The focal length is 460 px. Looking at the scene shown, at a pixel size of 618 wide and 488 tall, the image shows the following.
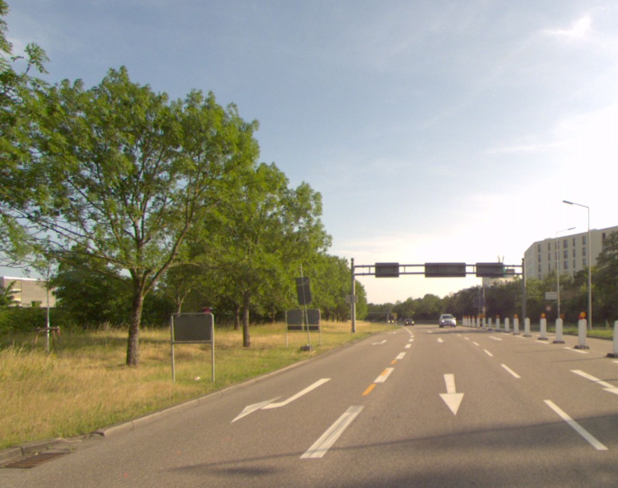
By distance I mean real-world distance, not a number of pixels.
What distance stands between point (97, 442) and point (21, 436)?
108 centimetres

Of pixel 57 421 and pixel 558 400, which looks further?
pixel 57 421

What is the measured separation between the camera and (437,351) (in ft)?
65.2

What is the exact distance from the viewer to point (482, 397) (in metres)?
8.29

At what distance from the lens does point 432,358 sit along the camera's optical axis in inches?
653

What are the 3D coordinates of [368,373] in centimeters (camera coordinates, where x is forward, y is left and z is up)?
(1358, -178, -380)

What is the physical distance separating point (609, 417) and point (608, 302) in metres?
61.0

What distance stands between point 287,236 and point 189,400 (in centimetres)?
1933

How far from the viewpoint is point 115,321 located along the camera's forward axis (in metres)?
45.8

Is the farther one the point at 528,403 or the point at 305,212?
the point at 305,212

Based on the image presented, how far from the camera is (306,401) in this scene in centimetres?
960

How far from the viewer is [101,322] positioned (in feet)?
147

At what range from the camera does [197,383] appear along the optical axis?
12495 mm

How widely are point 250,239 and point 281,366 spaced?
357 inches

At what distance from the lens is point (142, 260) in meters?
16.7

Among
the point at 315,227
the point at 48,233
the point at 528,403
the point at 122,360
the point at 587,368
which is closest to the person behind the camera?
the point at 528,403

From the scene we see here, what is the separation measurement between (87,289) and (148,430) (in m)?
38.6

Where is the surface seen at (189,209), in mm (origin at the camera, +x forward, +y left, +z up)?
(20019, 4099, 1134)

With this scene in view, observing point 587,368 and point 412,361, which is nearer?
point 587,368

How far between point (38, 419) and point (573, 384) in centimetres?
999

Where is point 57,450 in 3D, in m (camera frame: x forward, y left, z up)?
(7.13, 3.21, -2.81)

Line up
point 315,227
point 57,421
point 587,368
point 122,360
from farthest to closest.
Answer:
point 315,227, point 122,360, point 587,368, point 57,421

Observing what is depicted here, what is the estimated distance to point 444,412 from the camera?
23.7ft
